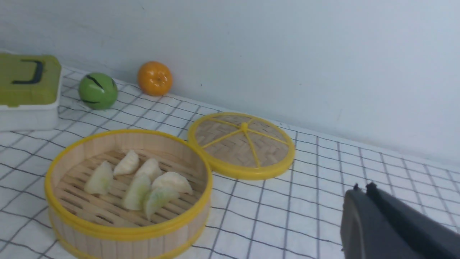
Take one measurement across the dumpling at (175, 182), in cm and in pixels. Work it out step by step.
Physical size: about 5.0 cm
Endpoints: (155, 179), (189, 184)
Size in pixels = sqrt((189 - 155)^2 + (184 - 179)^2) = 34 px
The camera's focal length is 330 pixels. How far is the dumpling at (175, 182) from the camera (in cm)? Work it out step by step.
Depth = focal length * physical size / size in pixels = 330 * 5.0 / 34 = 48.5 cm
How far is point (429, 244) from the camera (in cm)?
8.0
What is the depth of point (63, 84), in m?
0.803
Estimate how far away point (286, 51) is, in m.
0.750
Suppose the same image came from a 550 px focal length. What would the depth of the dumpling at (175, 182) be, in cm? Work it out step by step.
Depth = focal length * physical size / size in pixels = 550 * 5.0 / 34 = 80.9 cm
